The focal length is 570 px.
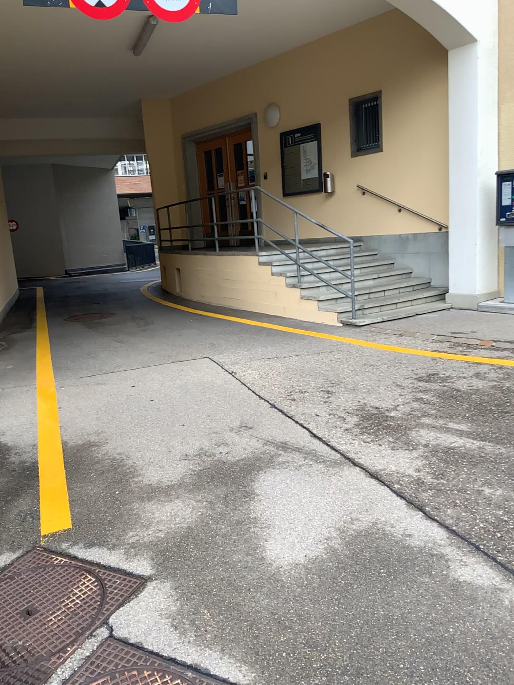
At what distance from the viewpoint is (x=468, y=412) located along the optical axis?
411cm

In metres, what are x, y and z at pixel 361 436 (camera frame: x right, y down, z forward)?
(0.71, 0.68, 3.81)

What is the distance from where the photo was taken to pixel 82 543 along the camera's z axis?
2805 mm

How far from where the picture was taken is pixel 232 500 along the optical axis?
10.2 ft

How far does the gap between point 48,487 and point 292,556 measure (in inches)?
48.8

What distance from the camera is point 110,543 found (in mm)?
2791

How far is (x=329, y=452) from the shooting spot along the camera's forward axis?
361 cm

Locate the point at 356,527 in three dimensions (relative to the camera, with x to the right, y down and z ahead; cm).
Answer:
(49, 94, 279)

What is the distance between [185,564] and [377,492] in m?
1.13

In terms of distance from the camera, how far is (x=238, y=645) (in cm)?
209

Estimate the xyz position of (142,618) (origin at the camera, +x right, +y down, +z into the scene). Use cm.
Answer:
(-45, 112, 226)

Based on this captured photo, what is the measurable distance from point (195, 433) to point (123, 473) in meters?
0.68

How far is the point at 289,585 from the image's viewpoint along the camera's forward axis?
2389mm

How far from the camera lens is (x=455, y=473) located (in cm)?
322

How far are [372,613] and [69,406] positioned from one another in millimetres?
3227

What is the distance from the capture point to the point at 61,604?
7.82ft

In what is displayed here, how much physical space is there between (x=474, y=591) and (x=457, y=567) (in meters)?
0.16
